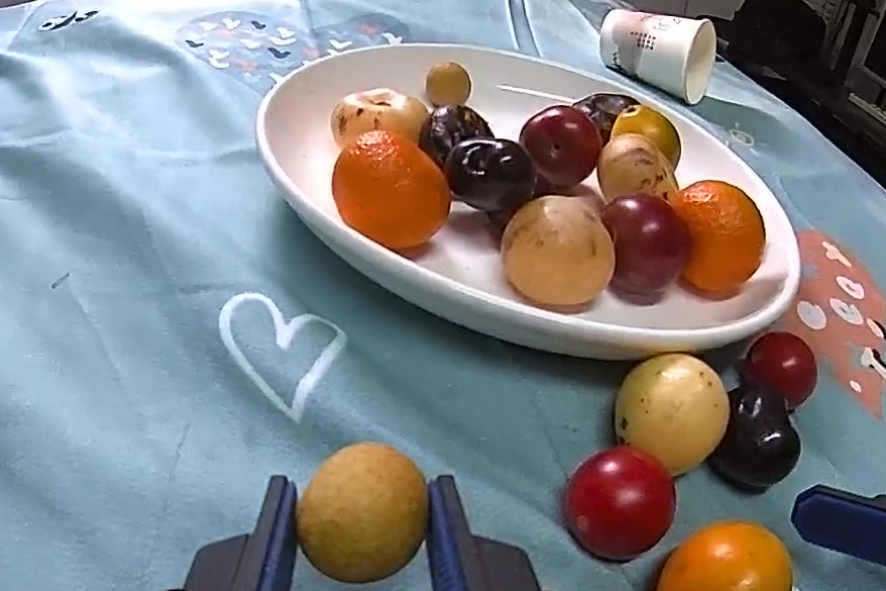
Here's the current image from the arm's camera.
Suppose a sheet of paper hides the photo's right half. Would most of the white paper cup be hidden? Return JSON.
=> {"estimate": "yes"}
Which side of the small tan round fruit seen at (360, 528), right or left from the camera's view, is nearer to the white paper cup for a hand to reach in? Return JSON.
=> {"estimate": "right"}
If an ultrasonic sensor beside the lens pinged both, which echo would return last: the small tan round fruit seen at (360, 528) or the white paper cup? Return JSON.
=> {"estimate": "the white paper cup"}
If you pan a magnifier upward starting at the photo's bottom edge, which of the small tan round fruit seen at (360, 528) or the white paper cup does it pass over first? Return JSON.
=> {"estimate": "the small tan round fruit"}
